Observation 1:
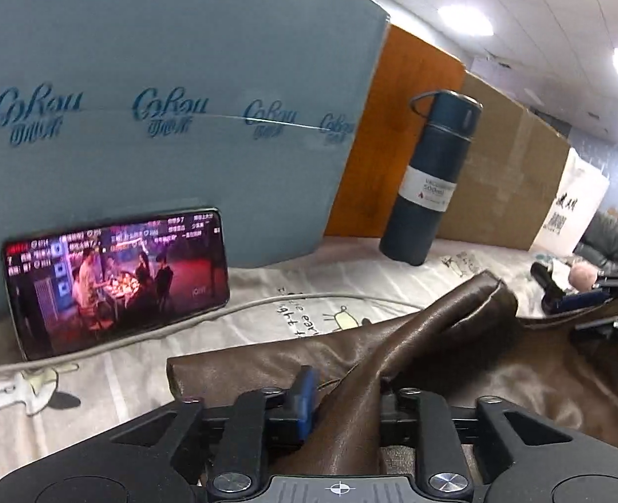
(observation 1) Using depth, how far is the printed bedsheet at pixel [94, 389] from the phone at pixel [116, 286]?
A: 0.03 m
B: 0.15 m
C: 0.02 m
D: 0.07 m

D

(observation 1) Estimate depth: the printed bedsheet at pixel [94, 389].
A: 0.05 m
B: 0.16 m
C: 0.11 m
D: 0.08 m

B

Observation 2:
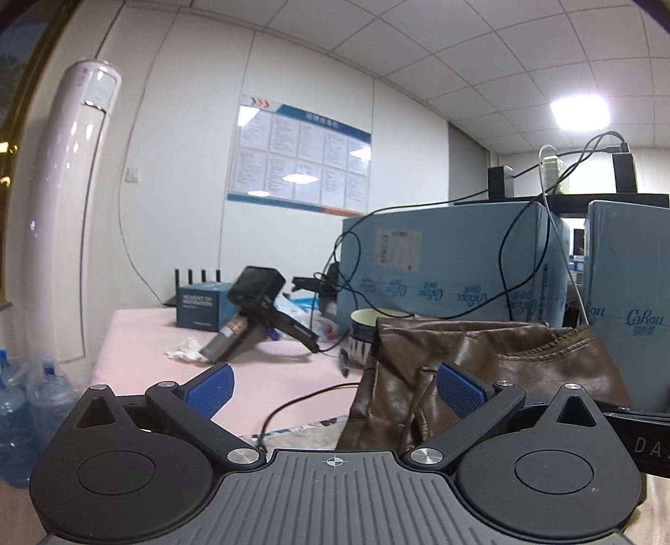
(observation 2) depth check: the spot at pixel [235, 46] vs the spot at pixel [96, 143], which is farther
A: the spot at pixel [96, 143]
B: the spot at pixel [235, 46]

B

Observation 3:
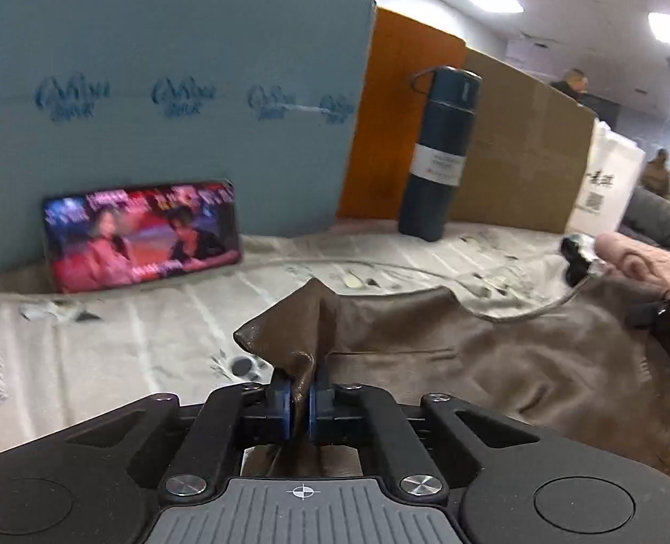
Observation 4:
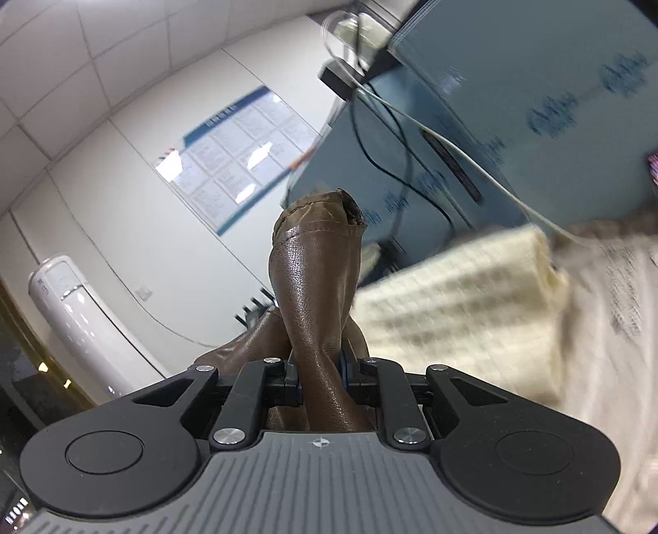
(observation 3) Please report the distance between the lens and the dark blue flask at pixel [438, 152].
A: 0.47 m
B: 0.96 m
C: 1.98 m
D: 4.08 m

A

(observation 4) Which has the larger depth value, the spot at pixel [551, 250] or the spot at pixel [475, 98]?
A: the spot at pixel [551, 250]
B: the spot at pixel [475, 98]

A

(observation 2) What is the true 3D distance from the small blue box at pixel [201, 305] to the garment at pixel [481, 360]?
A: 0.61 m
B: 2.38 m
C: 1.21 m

A

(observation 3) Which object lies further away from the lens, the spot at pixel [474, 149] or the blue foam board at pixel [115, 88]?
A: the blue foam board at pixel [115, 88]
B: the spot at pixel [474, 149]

B

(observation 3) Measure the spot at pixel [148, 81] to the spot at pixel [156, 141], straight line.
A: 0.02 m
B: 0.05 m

B

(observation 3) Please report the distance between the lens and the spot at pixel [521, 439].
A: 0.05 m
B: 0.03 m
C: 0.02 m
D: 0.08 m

D

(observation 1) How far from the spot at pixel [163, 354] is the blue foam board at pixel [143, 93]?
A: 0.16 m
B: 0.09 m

A

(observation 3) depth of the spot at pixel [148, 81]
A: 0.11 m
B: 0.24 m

B

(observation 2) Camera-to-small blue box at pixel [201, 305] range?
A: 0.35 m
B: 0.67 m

B

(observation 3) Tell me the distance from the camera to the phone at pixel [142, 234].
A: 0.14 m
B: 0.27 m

B

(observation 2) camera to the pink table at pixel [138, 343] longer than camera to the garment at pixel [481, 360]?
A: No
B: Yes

B

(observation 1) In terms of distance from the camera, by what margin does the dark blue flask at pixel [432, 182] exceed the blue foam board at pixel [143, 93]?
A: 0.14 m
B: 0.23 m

B

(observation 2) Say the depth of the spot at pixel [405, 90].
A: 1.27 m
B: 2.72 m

B

